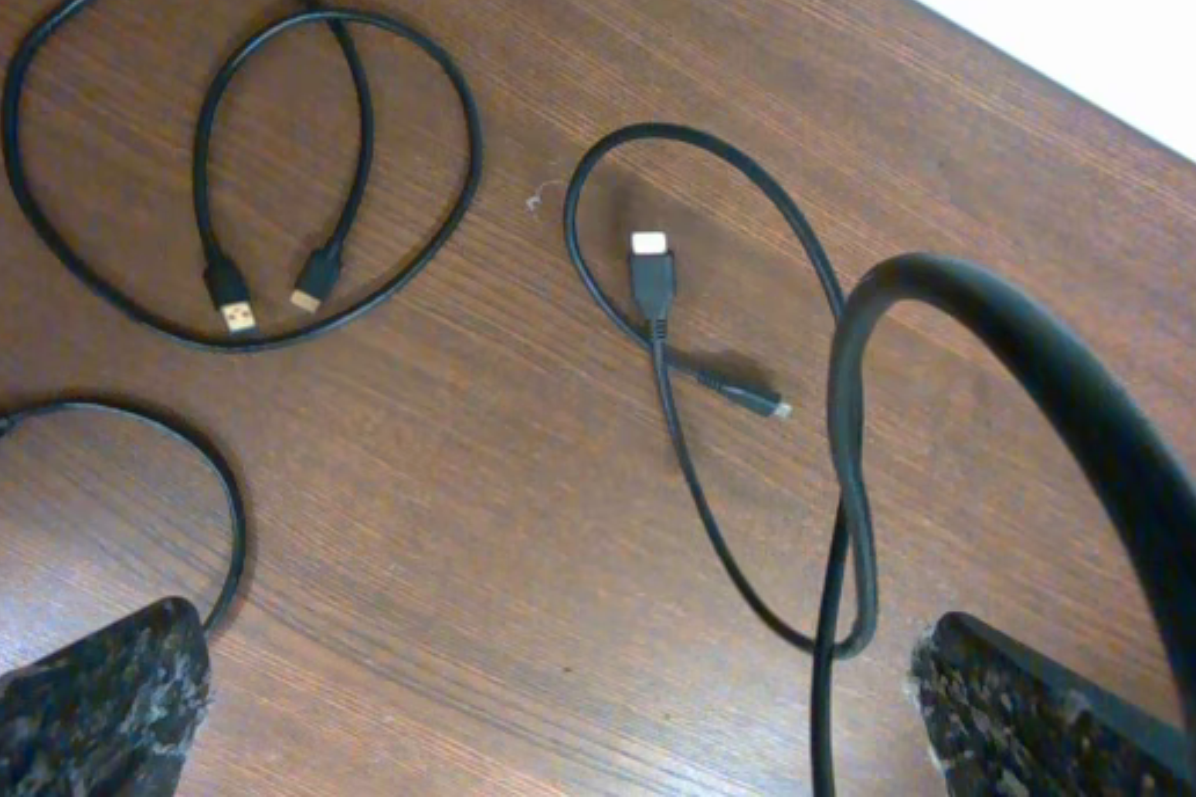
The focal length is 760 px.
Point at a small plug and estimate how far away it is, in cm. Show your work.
Position in the image: (221, 274)
Edges: (213, 260), (249, 332)
Apparent size = sqrt((249 - 213)^2 + (332 - 260)^2) = 80 px
Actual size: about 3.7 cm
Distance from the camera = focal length * actual size / apparent size = 760 * 3.7 / 80 = 35.1 cm
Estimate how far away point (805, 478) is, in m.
0.377
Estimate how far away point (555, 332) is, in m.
0.366
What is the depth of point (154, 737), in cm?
8.2
